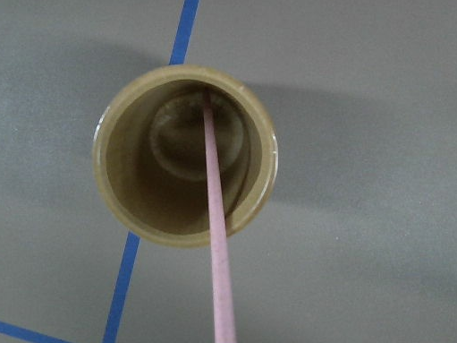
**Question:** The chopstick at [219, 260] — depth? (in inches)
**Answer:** 6.2 inches

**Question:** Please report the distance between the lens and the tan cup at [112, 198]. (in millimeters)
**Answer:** 188 millimeters

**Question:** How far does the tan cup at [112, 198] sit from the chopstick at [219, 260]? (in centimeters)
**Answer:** 6.0 centimeters

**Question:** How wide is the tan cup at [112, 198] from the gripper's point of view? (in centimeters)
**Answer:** 8.1 centimeters

